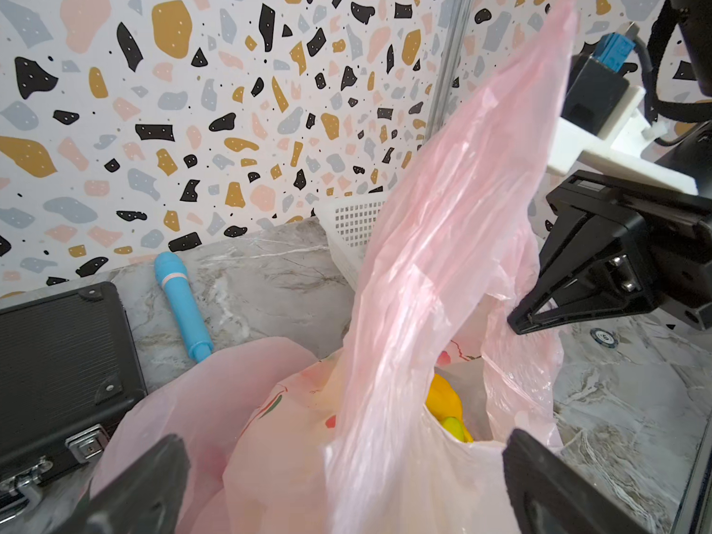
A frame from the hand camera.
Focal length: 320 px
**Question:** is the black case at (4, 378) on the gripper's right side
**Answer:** No.

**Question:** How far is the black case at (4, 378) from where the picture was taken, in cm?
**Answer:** ~31.2 cm.

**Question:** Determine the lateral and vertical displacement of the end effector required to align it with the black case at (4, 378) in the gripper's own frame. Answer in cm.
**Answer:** Left by 33.4 cm, then down by 14.4 cm.

